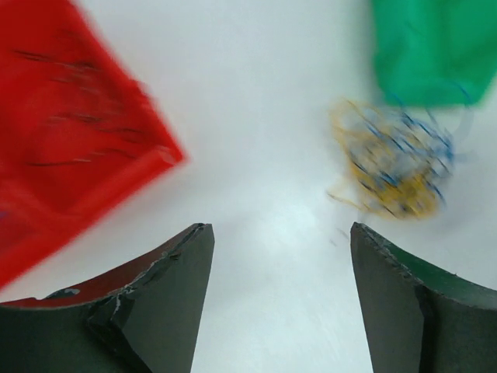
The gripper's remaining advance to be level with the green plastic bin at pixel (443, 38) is 33.3 cm.
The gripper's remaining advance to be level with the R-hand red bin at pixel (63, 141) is 15.3 cm.
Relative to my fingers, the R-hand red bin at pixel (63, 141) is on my left.
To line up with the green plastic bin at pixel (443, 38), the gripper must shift right.
